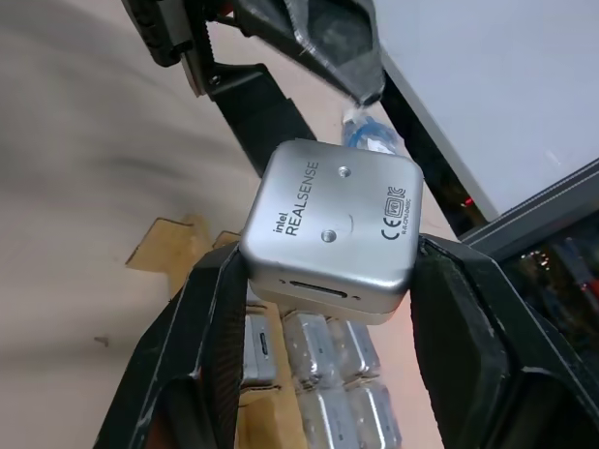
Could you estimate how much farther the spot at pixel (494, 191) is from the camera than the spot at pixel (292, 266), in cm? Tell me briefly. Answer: 65.4 cm.
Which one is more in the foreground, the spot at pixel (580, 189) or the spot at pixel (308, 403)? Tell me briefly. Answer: The spot at pixel (308, 403), it seems.
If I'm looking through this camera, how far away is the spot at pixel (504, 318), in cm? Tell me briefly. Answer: Maybe 6.3 cm.
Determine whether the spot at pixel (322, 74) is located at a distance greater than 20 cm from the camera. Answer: No.
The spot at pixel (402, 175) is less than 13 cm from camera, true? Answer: Yes.
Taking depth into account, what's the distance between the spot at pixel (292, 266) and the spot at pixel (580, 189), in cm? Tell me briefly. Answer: It comes to 74.6 cm.
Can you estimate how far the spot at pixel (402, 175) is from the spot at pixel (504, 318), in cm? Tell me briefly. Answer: It's about 4.9 cm.
